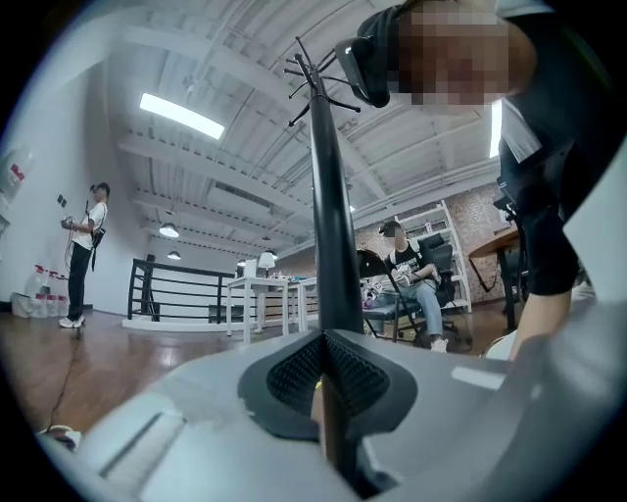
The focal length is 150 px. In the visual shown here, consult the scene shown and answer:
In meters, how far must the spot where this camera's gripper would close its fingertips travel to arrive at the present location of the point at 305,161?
3.074

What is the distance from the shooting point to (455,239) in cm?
193.4

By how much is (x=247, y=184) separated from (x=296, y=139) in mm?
1368

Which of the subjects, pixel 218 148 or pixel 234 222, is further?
pixel 234 222

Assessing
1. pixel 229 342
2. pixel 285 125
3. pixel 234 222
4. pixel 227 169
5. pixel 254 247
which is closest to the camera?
pixel 229 342

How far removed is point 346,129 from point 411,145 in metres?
1.301

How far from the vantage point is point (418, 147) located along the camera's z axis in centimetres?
212.7

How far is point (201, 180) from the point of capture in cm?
263.5

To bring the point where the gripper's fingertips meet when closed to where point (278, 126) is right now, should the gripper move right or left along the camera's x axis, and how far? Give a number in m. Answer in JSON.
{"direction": "left", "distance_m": 0.615}

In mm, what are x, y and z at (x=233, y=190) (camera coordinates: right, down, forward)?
(-1842, -1397, 2848)

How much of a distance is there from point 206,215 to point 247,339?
12.690ft

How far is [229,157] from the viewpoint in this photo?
7.358ft

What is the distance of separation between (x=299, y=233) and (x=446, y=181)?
460.7 centimetres

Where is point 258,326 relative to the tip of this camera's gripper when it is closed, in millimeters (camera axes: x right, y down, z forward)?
(-976, 1111, 2067)

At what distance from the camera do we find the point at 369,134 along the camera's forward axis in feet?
6.617

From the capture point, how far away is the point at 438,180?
2449 millimetres

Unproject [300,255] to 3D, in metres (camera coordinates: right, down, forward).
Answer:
(-0.639, 0.040, 5.367)

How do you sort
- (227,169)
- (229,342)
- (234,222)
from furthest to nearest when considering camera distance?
(234,222), (227,169), (229,342)

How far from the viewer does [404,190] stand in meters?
2.782

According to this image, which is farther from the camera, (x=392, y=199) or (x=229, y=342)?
(x=392, y=199)

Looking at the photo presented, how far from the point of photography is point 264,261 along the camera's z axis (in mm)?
1864

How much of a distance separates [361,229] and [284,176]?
2.400 metres

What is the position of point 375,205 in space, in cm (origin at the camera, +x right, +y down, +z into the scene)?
(141.5, -119.9, 339.4)

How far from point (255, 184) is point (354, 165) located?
2057 mm

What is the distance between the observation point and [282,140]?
209.3 cm

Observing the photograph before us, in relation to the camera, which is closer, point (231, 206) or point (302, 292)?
point (302, 292)

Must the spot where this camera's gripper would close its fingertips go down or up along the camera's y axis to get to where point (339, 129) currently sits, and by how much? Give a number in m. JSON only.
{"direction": "up", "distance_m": 2.048}
